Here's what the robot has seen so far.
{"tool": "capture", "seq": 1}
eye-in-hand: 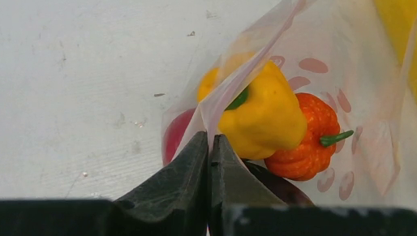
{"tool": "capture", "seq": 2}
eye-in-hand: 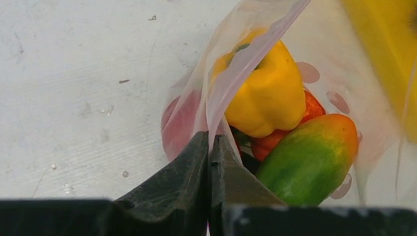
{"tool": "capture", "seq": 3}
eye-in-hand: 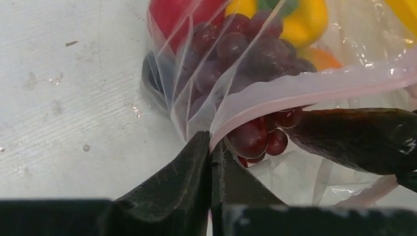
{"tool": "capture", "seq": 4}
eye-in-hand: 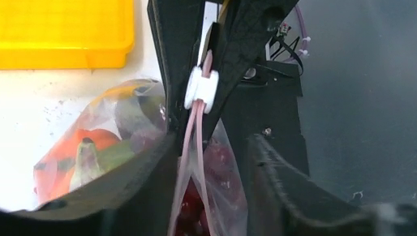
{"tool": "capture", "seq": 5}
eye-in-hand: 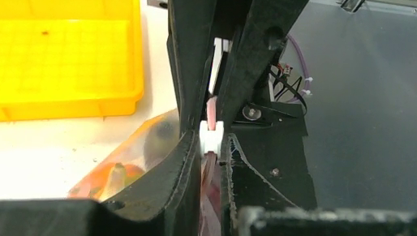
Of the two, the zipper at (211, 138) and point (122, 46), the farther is point (122, 46).
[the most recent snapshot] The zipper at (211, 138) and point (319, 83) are 541 mm apart.
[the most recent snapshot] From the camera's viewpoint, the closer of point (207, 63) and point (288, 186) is point (207, 63).
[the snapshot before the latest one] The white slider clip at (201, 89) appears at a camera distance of 131 mm.
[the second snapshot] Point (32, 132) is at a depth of 399 mm.
